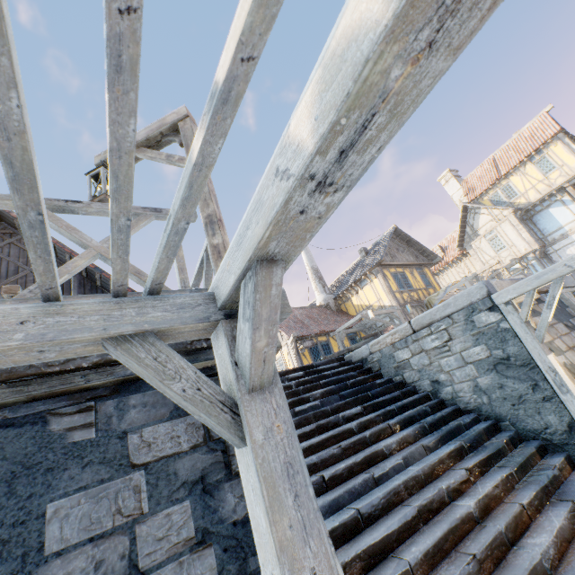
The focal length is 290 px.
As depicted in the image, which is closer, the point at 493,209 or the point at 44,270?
the point at 44,270

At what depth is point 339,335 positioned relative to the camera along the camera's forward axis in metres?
18.2

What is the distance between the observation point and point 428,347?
600 cm

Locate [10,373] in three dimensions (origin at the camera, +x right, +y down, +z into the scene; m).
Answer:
(-1.64, 0.51, 1.70)

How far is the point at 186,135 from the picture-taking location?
3715mm

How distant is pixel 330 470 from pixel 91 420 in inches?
124

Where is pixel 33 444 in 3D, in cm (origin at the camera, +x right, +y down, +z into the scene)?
(-150, 92, 169)

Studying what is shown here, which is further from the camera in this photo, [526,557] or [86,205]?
[526,557]

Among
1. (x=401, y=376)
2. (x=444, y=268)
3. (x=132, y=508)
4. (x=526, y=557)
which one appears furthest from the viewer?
(x=444, y=268)

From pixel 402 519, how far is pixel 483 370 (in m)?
3.18

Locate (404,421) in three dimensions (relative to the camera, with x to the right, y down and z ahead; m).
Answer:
(2.07, 2.37, 5.07)

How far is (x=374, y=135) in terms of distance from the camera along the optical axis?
90cm

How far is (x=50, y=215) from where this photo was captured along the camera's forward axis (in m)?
2.36

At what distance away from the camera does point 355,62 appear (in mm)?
718

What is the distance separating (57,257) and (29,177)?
883cm

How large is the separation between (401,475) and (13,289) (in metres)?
7.69

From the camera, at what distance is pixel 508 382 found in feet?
15.8

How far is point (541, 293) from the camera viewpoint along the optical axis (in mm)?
6492

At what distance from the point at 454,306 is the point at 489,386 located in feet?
4.88

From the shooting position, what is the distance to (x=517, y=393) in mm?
4723

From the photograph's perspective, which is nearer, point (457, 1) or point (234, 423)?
point (457, 1)

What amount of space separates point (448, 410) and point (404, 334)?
5.46 ft

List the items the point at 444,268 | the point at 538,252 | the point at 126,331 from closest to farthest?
the point at 126,331 → the point at 538,252 → the point at 444,268
